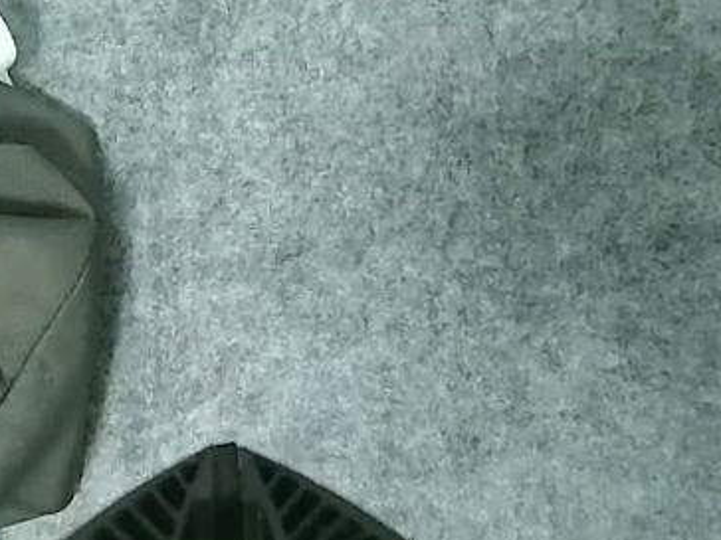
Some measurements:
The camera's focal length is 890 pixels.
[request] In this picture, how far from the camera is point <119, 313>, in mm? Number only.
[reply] 228
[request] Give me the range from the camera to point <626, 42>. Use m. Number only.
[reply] 0.223
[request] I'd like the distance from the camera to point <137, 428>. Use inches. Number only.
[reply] 9.0
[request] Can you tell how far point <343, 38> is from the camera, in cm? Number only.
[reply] 22.5
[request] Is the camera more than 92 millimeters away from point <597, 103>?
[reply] yes
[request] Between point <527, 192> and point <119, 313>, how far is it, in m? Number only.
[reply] 0.108
